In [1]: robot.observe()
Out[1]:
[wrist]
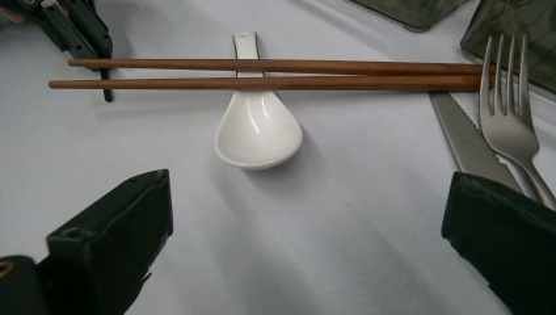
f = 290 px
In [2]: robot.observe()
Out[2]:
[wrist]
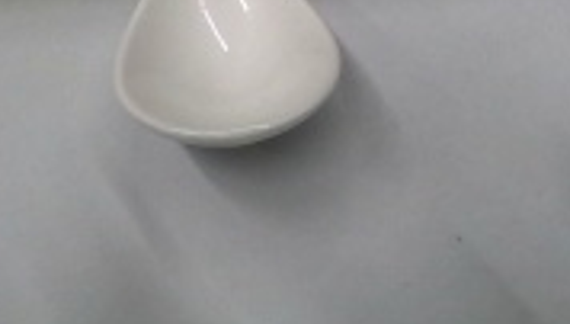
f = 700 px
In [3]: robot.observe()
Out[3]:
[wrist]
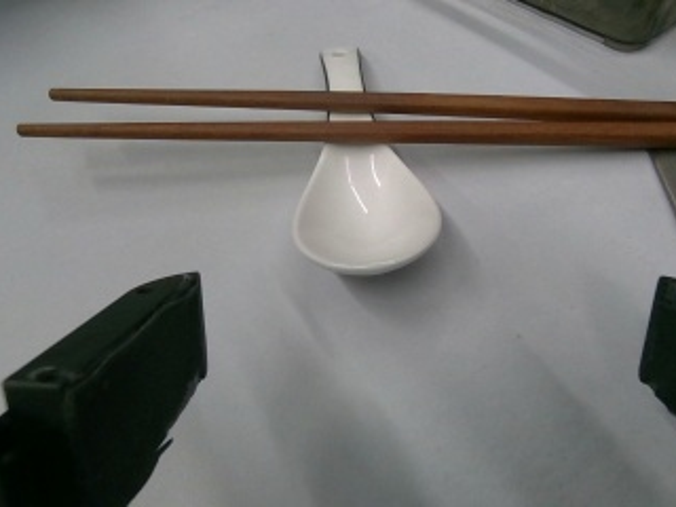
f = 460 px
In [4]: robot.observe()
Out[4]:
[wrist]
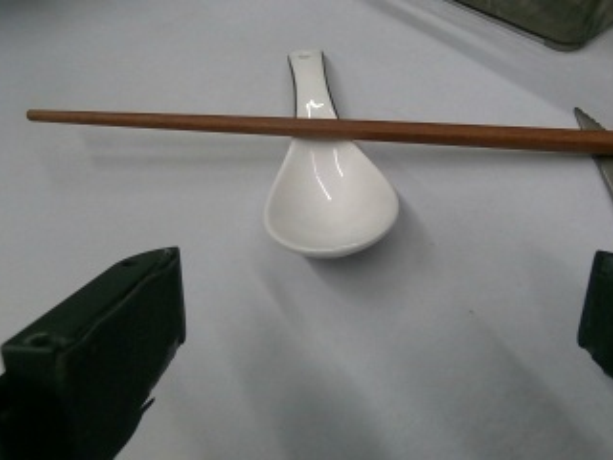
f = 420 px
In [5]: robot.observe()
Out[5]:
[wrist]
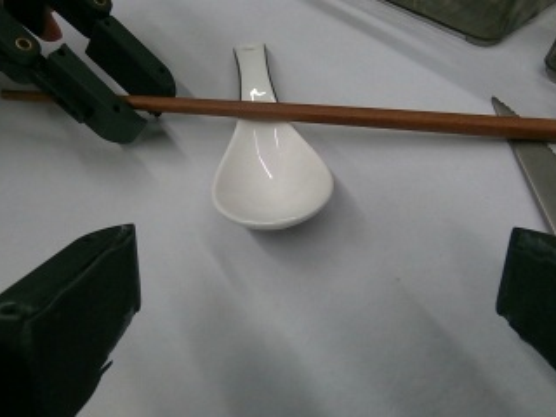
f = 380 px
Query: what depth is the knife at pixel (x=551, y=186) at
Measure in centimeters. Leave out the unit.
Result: 13.5
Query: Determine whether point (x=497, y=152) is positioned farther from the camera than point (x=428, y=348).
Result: yes
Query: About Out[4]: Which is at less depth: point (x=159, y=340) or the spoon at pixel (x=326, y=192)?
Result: point (x=159, y=340)
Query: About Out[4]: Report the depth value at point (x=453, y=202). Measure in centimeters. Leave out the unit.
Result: 14.2
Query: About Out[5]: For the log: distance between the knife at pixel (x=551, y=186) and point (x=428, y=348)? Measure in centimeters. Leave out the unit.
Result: 7.7
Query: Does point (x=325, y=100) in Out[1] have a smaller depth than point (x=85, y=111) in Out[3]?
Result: yes
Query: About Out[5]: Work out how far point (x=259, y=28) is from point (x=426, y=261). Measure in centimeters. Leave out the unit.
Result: 16.7
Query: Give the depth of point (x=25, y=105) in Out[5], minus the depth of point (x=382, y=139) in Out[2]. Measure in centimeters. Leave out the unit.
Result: 6.8
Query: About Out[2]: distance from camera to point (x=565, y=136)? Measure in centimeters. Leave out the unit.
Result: 13.5
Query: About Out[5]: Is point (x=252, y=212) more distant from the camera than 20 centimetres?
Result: no
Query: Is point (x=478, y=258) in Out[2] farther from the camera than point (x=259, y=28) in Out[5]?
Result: no
